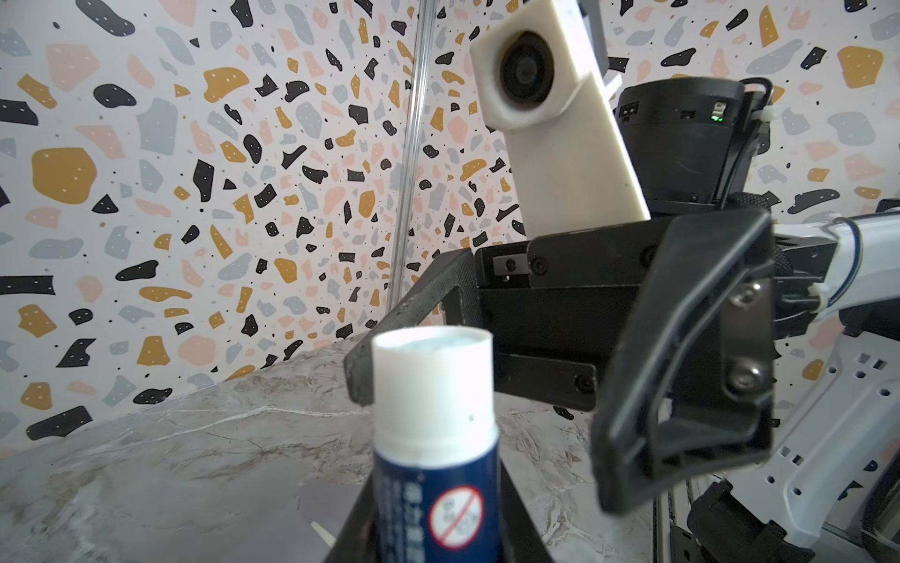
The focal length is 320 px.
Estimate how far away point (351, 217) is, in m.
0.769
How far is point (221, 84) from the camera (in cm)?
49.5
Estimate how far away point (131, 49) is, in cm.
41.1
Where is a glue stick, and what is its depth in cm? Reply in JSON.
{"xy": [436, 475], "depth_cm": 5.5}
